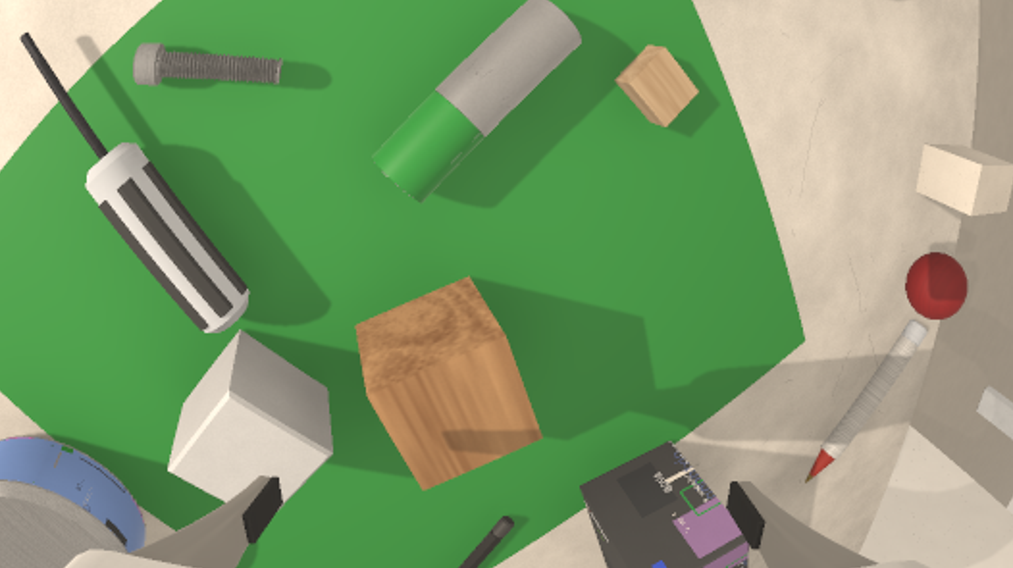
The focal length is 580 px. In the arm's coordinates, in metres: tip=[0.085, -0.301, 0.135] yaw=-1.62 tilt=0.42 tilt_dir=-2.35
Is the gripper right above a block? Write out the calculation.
Block: at (445, 384)
Spot straight below the gripper: (453, 382)
Gap right in the picture ≈ -0.002 m
Gap up in the picture ≈ -0.001 m
Picture right, in the arm's axes = (cos(yaw), sin(yaw)) = (cos(-1.62), sin(-1.62)) = (-0.049, -0.999)
Picture up, in the arm's axes = (-sin(yaw), cos(yaw)) = (0.999, -0.049)
Move = gap right * picture right + gap up * picture up = -0.002 * (-0.049, -0.999) + (-0.001) * (0.999, -0.049) = (-0.001, 0.002) m
Goal = tip + move = (0.085, -0.301) + (-0.001, 0.002) = (0.084, -0.299) m
Length of the move = sqrt((-0.001)^2 + 0.002^2) = 0.002 m
Lined up (within 0.02 m)? 0.002 < 0.02, so yes
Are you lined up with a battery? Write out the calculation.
Battery: at (476, 97)
Spot straight below the gripper: (453, 382)
Gap right in the picture ≈ 0.014 m
Gap up in the picture ≈ 0.078 m
Picture right, in the arm's axes = (cos(yaw), sin(yaw)) = (cos(-1.62), sin(-1.62)) = (-0.049, -0.999)
Picture up, in the arm's axes = (-sin(yaw), cos(yaw)) = (0.999, -0.049)
Move = gap right * picture right + gap up * picture up = 0.014 * (-0.049, -0.999) + 0.078 * (0.999, -0.049) = (0.077, -0.018) m
Goal = tip + move = (0.085, -0.301) + (0.077, -0.018) = (0.162, -0.319) m
Length of the move = sqrt(0.077^2 + (-0.018)^2) = 0.079 m
Lined up (within 0.02 m)? 0.079 >= 0.02, so no
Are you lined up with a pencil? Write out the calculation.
Pencil: at (476, 557)
Spot straight below the gripper: (453, 382)
Gap right in the picture ≈ 0.013 m
Gap up in the picture ≈ -0.135 m
Picture right, in the arm's axes = (cos(yaw), sin(yaw)) = (cos(-1.62), sin(-1.62)) = (-0.049, -0.999)
Picture up, in the arm's axes = (-sin(yaw), cos(yaw)) = (0.999, -0.049)
Move = gap right * picture right + gap up * picture up = 0.013 * (-0.049, -0.999) + (-0.135) * (0.999, -0.049) = (-0.136, -0.006) m
Goal = tip + move = (0.085, -0.301) + (-0.136, -0.006) = (-0.051, -0.307) m
Length of the move = sqrt((-0.136)^2 + (-0.006)^2) = 0.136 m
Lined up (within 0.02 m)? 0.136 >= 0.02, so no
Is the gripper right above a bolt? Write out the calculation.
Bolt: at (201, 66)
Spot straight below the gripper: (453, 382)
Gap right in the picture ≈ -0.064 m
Gap up in the picture ≈ 0.093 m
Picture right, in the arm's axes = (cos(yaw), sin(yaw)) = (cos(-1.62), sin(-1.62)) = (-0.049, -0.999)
Picture up, in the arm's axes = (-sin(yaw), cos(yaw)) = (0.999, -0.049)
Move = gap right * picture right + gap up * picture up = -0.064 * (-0.049, -0.999) + 0.093 * (0.999, -0.049) = (0.096, 0.059) m
Goal = tip + move = (0.085, -0.301) + (0.096, 0.059) = (0.181, -0.242) m
Length of the move = sqrt(0.096^2 + 0.059^2) = 0.113 m
Lined up (within 0.02 m)? 0.113 >= 0.02, so no
